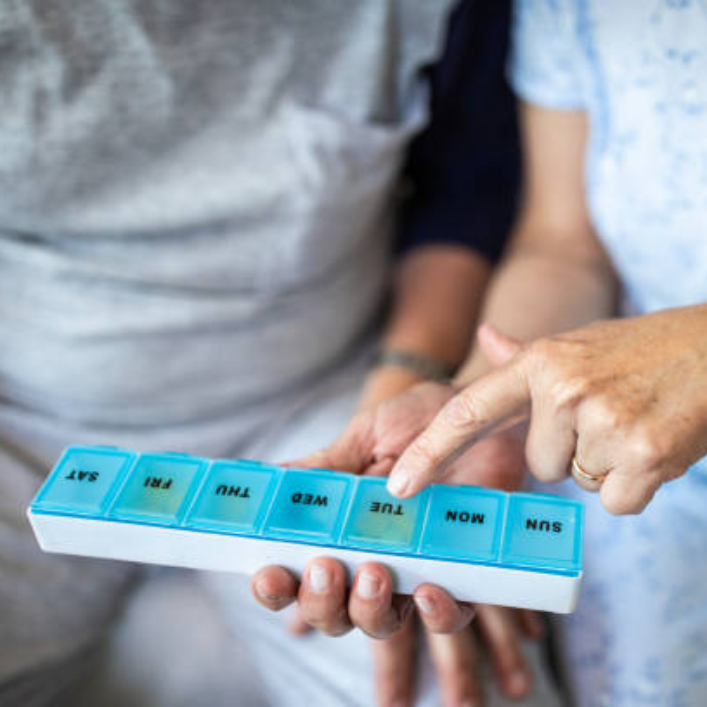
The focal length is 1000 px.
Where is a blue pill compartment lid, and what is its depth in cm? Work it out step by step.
Pixel: (84, 480)
Endpoints: (33, 508), (132, 453)
Size in pixels = sqrt((132 - 33)^2 + (508 - 453)^2) = 113 px
Physical size ≈ 4.5 cm
Distance = focal length * physical size / size in pixels = 1000 * 4.5 / 113 = 39.8 cm
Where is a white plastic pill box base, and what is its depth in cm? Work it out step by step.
Pixel: (298, 557)
Endpoints: (33, 531), (574, 593)
Size in pixels = sqrt((574 - 33)^2 + (593 - 531)^2) = 545 px
Physical size ≈ 20.8 cm
Distance = focal length * physical size / size in pixels = 1000 * 20.8 / 545 = 38.2 cm
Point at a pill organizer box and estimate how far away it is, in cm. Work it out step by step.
Pixel: (309, 525)
Endpoints: (38, 494), (579, 551)
Size in pixels = sqrt((579 - 38)^2 + (551 - 494)^2) = 544 px
Physical size ≈ 20.9 cm
Distance = focal length * physical size / size in pixels = 1000 * 20.9 / 544 = 38.4 cm
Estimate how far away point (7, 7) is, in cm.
42.9
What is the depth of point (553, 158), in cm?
55.6
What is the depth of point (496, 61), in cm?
56.1
